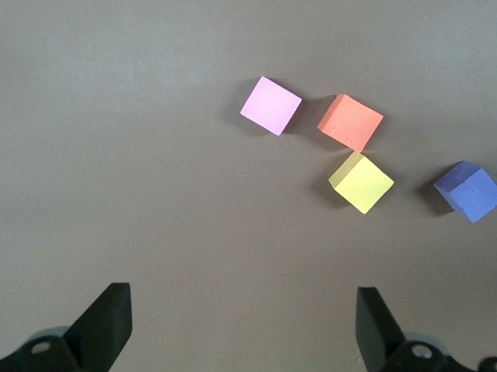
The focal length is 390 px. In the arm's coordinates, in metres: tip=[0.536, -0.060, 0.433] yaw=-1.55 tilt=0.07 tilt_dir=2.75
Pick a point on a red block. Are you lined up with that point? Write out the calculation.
Red block: pixel (349, 122)
Going straight down, the gripper lands at: (270, 158)
Gap right in the image ≈ 0.111 m
Gap up in the image ≈ 0.058 m
Image right, in the arm's axes = (cos(yaw), sin(yaw)) = (cos(-1.55), sin(-1.55)) = (0.021, -1.000)
Image up, in the arm's axes = (-sin(yaw), cos(yaw)) = (1.000, 0.021)
Move = gap right × image right + gap up × image up = 0.111 × (0.021, -1.000) + 0.058 × (1.000, 0.021) = (0.060, -0.110) m
Target = tip + move = (0.536, -0.060) + (0.060, -0.110) = (0.596, -0.170) m
Distance to move = √(0.060² + (-0.110)²) = 0.125 m
Lined up (within 0.02 m)? 0.125 ≥ 0.02, so no
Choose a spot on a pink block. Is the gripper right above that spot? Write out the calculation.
Pink block: pixel (270, 107)
Going straight down, the gripper lands at: (270, 158)
Gap right in the image ≈ 0.004 m
Gap up in the image ≈ 0.080 m
Image right, in the arm's axes = (cos(yaw), sin(yaw)) = (cos(-1.55), sin(-1.55)) = (0.021, -1.000)
Image up, in the arm's axes = (-sin(yaw), cos(yaw)) = (1.000, 0.021)
Move = gap right × image right + gap up × image up = 0.004 × (0.021, -1.000) + 0.080 × (1.000, 0.021) = (0.080, -0.002) m
Target = tip + move = (0.536, -0.060) + (0.080, -0.002) = (0.616, -0.062) m
Distance to move = √(0.080² + (-0.002)²) = 0.080 m
Lined up (within 0.02 m)? 0.080 ≥ 0.02, so no
